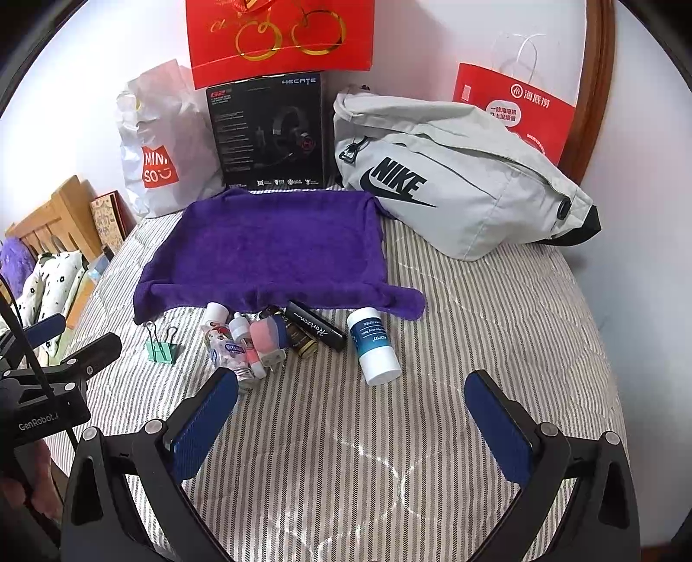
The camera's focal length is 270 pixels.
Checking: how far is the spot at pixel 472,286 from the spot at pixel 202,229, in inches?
About 17.7 inches.

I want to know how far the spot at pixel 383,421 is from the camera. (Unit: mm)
About 236 millimeters.

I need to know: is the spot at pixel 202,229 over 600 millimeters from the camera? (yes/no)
No.

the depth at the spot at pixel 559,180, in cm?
About 25.4 centimeters.

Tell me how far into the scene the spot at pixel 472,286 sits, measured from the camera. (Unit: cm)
About 34.4 centimeters.

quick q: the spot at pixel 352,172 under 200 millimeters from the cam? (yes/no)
No.

